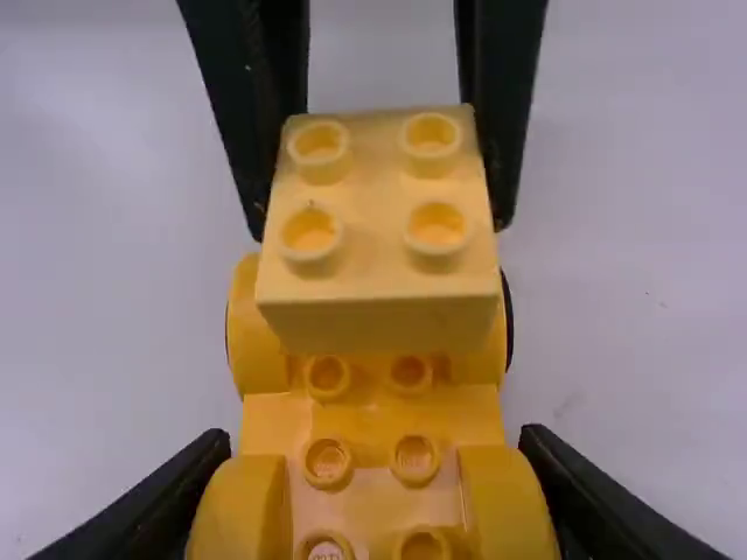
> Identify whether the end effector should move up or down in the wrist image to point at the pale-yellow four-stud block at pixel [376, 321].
up
